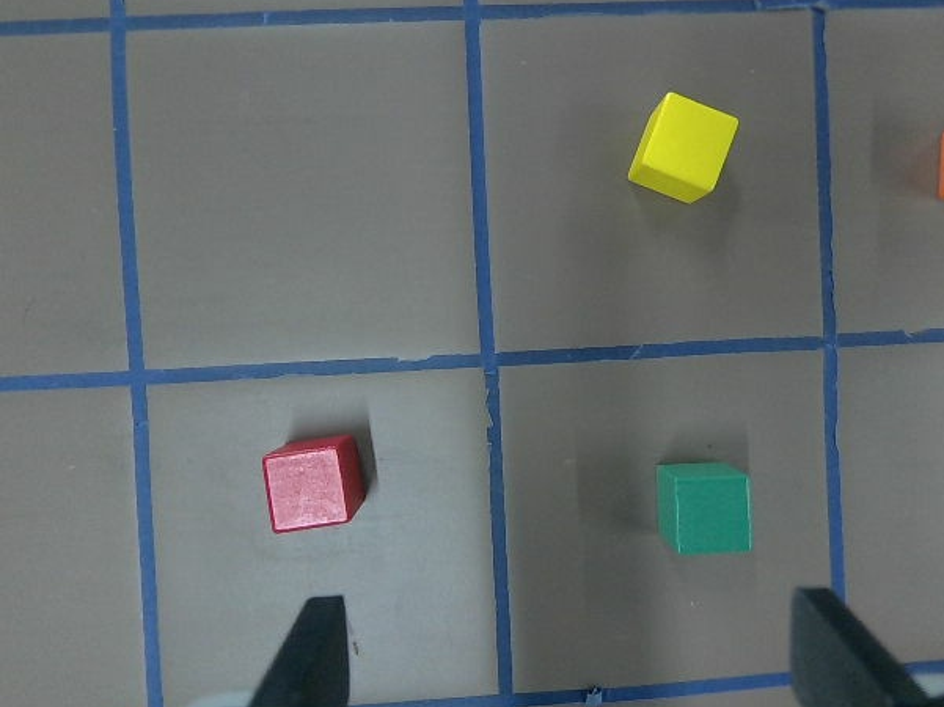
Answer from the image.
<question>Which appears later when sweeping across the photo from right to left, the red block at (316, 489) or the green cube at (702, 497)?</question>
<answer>The red block</answer>
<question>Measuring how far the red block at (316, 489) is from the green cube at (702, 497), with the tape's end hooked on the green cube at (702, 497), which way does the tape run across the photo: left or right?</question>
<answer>Left</answer>
